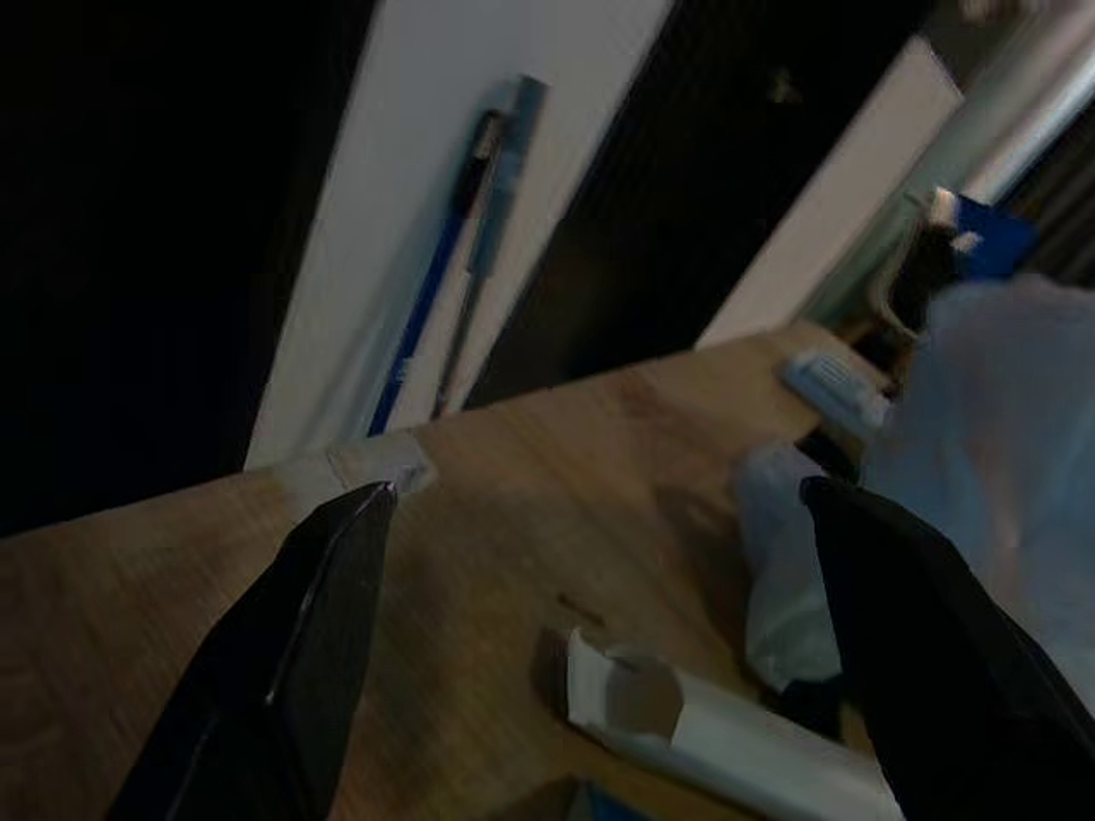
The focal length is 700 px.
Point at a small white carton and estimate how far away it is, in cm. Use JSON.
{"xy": [721, 727], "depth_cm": 19.1}
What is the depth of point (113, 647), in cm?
16.0
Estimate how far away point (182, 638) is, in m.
0.168
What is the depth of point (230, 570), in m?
0.186
